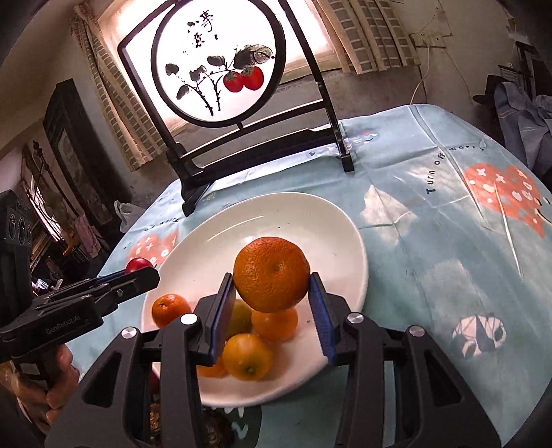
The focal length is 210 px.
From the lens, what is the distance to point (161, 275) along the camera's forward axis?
25.6 cm

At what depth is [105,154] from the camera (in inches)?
46.90

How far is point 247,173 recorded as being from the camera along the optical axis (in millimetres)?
470

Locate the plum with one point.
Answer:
(138,264)

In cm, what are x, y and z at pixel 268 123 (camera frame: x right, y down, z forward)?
(-1.0, -18.8, 36.2)

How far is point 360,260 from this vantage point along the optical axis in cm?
15.8

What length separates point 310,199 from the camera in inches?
9.69

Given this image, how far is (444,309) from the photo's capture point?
0.108 m

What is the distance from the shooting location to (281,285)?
10.7cm

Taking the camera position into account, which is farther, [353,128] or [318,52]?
[318,52]

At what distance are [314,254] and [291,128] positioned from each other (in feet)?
2.895

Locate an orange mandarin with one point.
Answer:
(272,274)

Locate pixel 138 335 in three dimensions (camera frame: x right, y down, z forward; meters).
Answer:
(-0.052, 0.043, 0.062)

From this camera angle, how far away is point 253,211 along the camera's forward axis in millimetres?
294

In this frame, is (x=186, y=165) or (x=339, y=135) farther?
(x=186, y=165)

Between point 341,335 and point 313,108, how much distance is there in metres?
0.361

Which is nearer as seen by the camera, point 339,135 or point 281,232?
point 281,232

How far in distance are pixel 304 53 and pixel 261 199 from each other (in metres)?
0.260

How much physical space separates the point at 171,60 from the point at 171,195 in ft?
1.310
